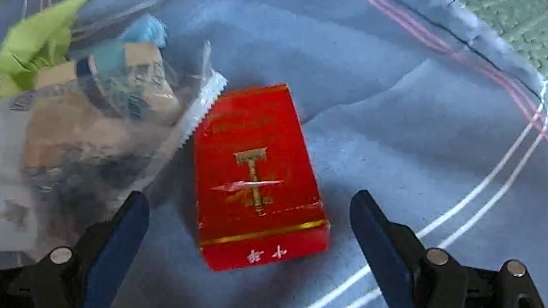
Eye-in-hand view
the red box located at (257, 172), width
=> 5.5 cm
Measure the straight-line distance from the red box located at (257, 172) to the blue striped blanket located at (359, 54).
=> 13.7 cm
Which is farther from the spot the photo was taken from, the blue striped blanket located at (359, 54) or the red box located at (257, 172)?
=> the blue striped blanket
